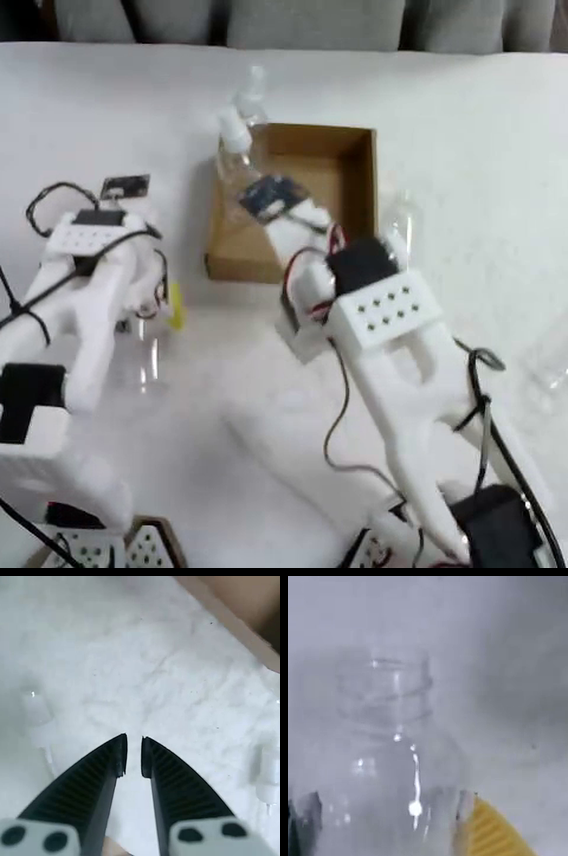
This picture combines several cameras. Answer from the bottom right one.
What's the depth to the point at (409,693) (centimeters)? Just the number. 11.9
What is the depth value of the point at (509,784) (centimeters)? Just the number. 12.7
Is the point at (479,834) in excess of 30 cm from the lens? no
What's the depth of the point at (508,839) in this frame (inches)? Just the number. 5.1
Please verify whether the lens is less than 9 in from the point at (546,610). yes
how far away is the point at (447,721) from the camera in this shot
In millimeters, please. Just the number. 119
